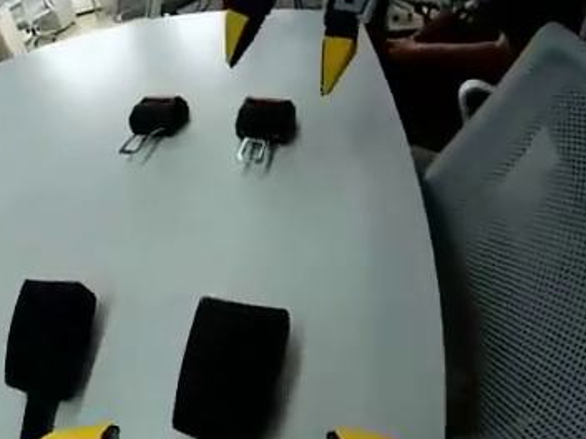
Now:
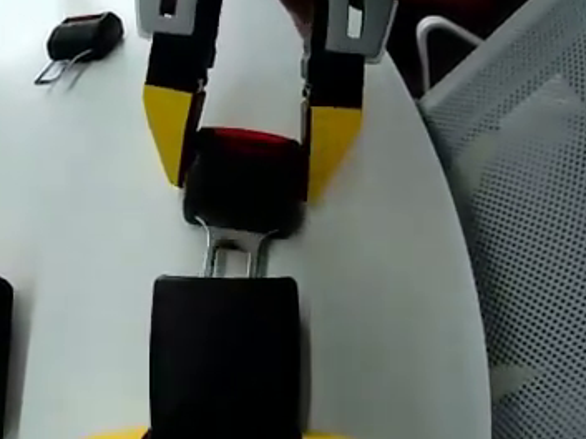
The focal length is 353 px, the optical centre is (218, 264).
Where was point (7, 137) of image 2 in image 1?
[97, 191]
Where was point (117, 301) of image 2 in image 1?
[169, 316]
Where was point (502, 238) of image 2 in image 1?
[481, 287]
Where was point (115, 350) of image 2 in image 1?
[163, 347]
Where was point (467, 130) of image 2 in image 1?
[461, 195]
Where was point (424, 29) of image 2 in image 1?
[464, 93]
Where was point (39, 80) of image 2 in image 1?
[122, 150]
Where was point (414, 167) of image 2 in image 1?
[407, 229]
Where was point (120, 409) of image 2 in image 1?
[160, 387]
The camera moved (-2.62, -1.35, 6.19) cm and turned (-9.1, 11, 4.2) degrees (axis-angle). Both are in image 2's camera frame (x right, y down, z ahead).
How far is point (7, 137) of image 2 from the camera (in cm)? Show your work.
Same point in image 1: (97, 191)
Lens distortion: too large to triangulate
Estimated depth ≈ 18.4 cm
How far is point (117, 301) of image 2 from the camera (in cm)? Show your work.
Same point in image 1: (169, 316)
Lens distortion: small
Without the rotation = (169, 316) rotated by (9.1, -11, -4.2) degrees = (100, 267)
Disparity in y = 267 - 301 = -34 px
Pixels from centre = 267 - 264 = 3 px
Depth = (focal length * move down - pixels from centre * move ahead) / disparity = (353 * (-1.35) - 3 * 6.19) / (-34) = (-476.55 - 18.57) / (-34) = -495.12 / (-34) = 14.6 cm
